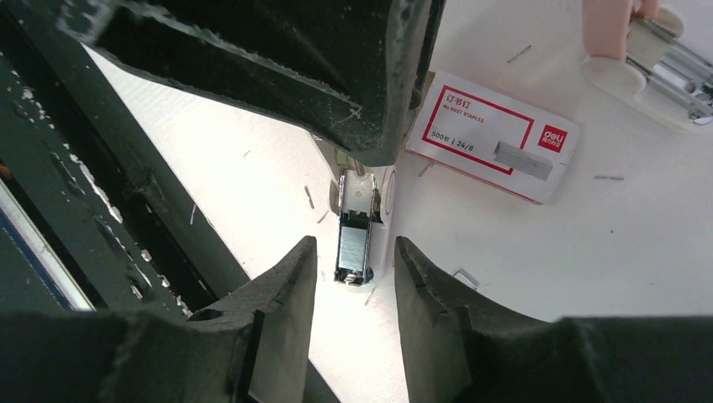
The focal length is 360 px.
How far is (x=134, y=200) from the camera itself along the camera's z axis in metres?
0.204

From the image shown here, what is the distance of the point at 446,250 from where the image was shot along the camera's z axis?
0.593ft

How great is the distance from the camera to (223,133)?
0.190m

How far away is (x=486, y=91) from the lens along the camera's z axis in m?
0.159

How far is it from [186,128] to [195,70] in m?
0.130

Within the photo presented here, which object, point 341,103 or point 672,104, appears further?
point 672,104

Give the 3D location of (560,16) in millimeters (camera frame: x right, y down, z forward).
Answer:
(92, -86, 165)

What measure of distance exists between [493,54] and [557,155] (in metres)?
0.057

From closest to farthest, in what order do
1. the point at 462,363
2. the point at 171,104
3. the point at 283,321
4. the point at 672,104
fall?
the point at 462,363
the point at 283,321
the point at 672,104
the point at 171,104

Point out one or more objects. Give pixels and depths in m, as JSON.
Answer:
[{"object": "metal channel", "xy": [357, 197], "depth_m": 0.162}]

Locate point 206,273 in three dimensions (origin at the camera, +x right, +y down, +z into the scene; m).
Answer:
(-0.086, 0.040, 0.201)

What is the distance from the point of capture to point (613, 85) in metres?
0.157

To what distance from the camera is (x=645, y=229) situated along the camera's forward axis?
168 millimetres

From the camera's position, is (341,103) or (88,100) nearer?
(341,103)

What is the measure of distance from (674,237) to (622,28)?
104 mm

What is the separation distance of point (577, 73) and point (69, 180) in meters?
0.271

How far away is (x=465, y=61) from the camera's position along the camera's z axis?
172mm

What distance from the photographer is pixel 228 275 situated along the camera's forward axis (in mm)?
200
